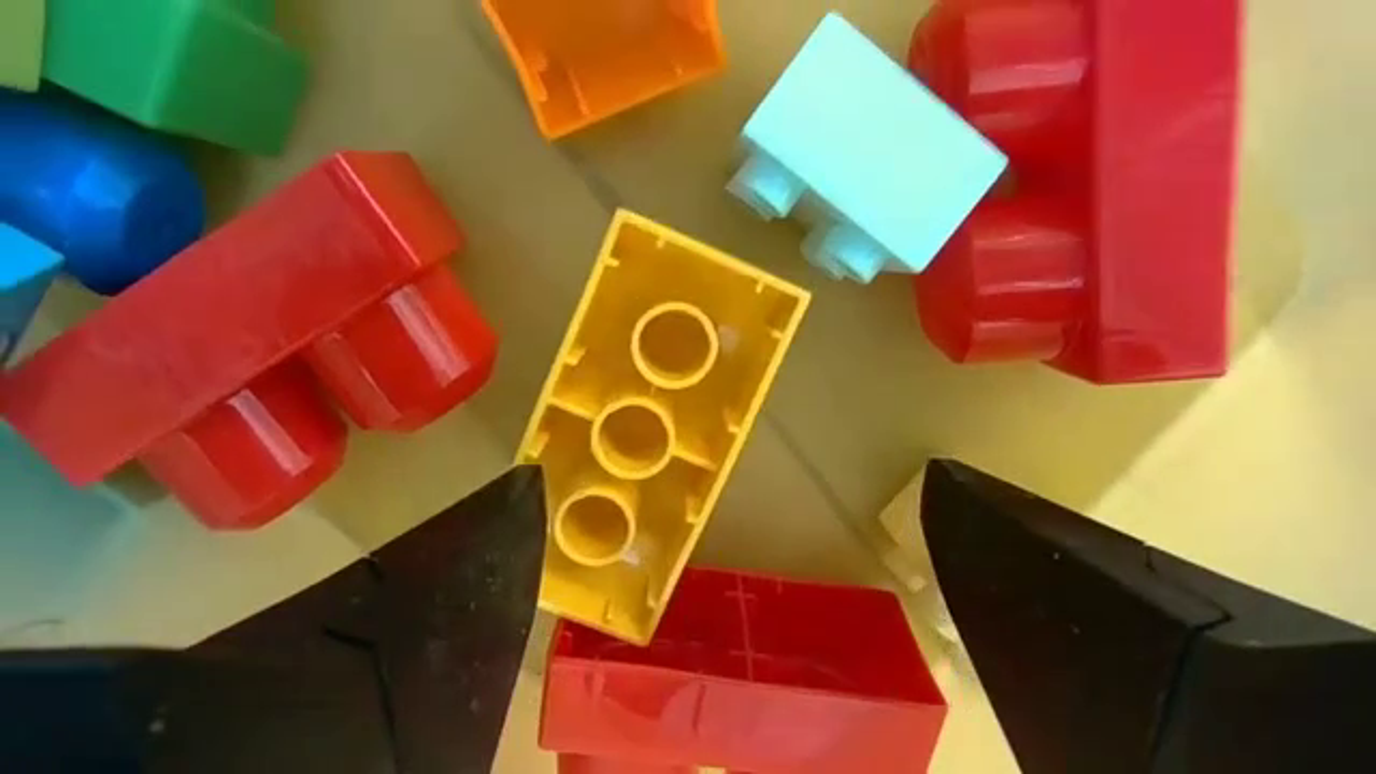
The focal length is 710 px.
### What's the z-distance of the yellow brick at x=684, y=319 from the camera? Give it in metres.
Close to 0.107 metres.

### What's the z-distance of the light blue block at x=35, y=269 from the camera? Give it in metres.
Close to 0.091 metres.

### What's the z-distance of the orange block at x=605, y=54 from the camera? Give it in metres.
Close to 0.106 metres.

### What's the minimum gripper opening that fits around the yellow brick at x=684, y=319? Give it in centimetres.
That'd be about 3.0 centimetres.

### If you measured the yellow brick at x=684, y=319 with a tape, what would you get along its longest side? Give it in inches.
It comes to about 2.4 inches.

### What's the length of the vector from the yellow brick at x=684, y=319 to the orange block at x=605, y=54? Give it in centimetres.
I'd say 4.2 centimetres.

